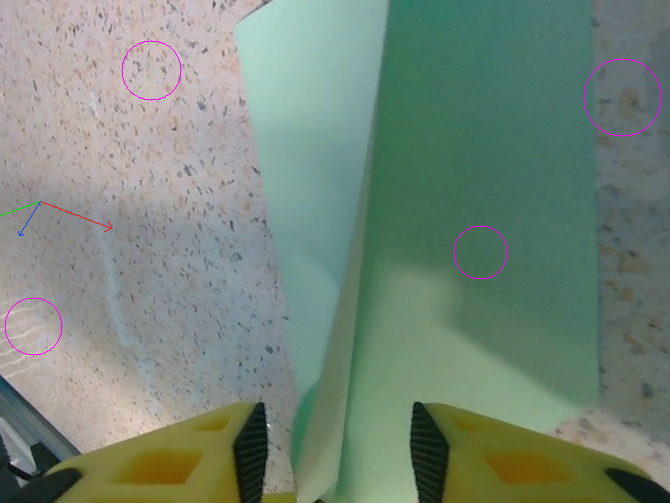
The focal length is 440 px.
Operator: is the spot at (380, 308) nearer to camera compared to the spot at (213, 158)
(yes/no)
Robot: yes
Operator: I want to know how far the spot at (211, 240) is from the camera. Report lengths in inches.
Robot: 6.7in
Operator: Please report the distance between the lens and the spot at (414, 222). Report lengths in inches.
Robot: 4.3in
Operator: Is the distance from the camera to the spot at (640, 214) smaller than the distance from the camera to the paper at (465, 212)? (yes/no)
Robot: yes
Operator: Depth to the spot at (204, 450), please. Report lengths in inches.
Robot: 2.6in
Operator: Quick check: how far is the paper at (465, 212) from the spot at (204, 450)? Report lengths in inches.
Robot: 2.9in
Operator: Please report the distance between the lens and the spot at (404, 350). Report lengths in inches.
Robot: 4.8in
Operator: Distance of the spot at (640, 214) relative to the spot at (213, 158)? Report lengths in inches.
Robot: 5.0in
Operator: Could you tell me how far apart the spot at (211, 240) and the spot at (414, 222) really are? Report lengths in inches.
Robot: 3.5in
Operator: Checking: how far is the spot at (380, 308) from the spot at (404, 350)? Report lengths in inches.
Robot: 0.5in
